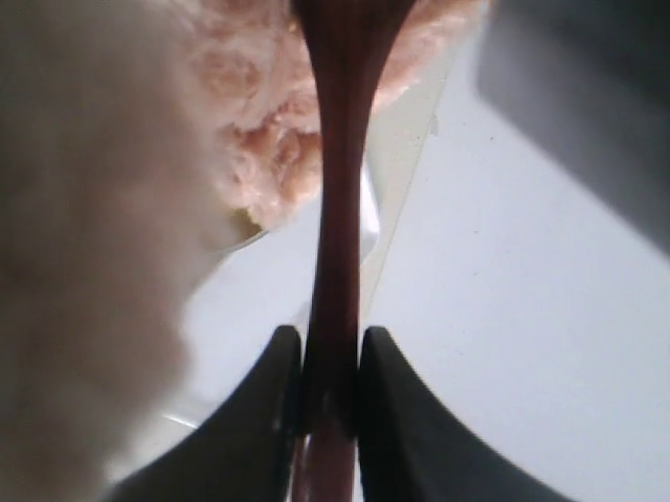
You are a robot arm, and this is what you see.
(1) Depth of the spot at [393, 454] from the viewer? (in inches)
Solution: around 2.9 inches
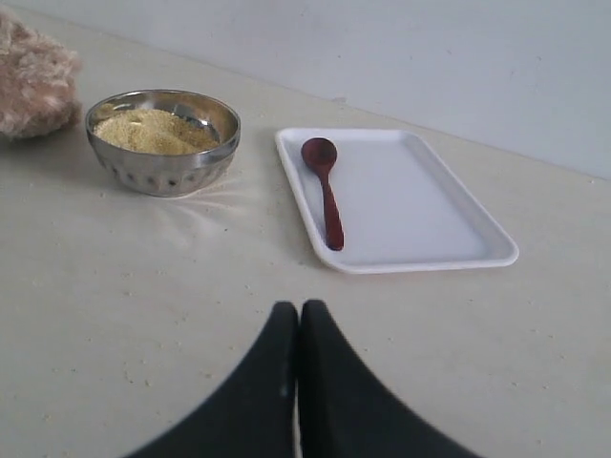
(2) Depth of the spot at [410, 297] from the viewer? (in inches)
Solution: around 15.1 inches
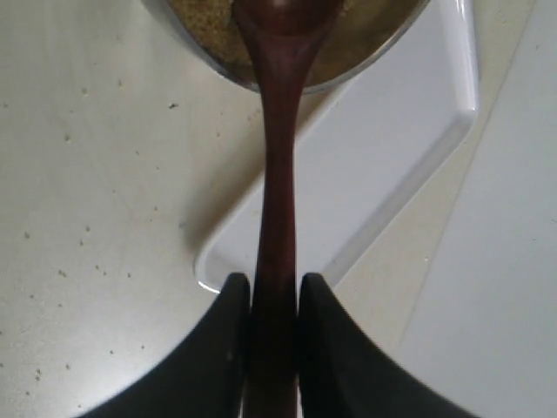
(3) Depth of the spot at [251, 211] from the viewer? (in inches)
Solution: around 10.9 inches
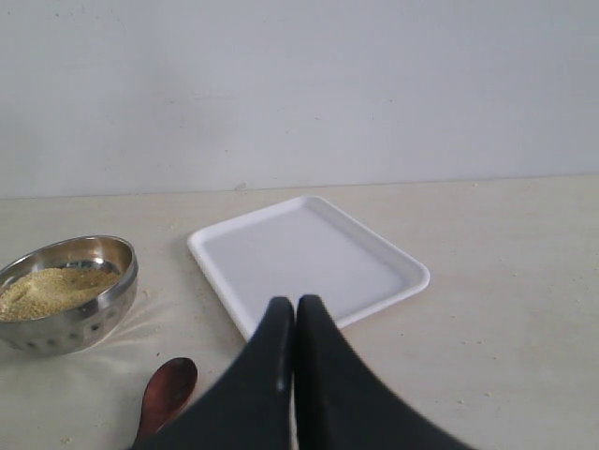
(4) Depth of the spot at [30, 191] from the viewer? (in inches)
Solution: around 31.4 inches
